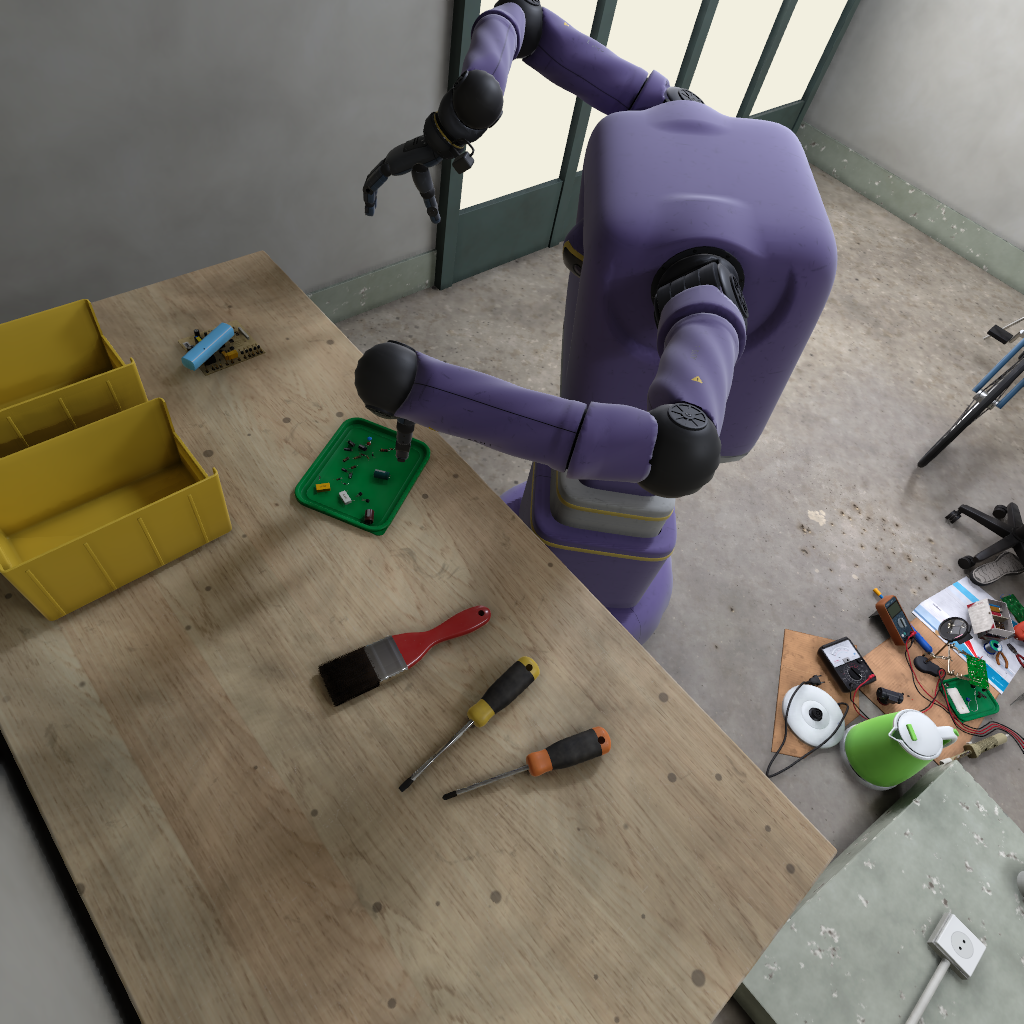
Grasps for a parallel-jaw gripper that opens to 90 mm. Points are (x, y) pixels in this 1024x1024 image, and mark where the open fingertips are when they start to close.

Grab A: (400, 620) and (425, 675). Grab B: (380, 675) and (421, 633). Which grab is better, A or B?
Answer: A

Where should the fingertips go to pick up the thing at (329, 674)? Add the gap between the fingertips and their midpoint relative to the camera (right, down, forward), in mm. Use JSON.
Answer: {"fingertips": [[400, 623], [425, 671]], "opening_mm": 71, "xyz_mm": [-124, 169, 846]}

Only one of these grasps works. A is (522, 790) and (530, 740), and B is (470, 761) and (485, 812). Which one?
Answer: A

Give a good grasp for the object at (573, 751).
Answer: [[519, 750], [533, 789]]

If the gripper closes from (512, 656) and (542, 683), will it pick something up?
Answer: No

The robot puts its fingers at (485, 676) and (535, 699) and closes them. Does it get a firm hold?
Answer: Yes

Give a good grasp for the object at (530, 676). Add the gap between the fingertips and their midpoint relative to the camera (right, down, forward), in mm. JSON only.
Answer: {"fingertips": [[470, 702], [491, 728]], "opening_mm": 40, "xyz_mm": [-38, 242, 807]}

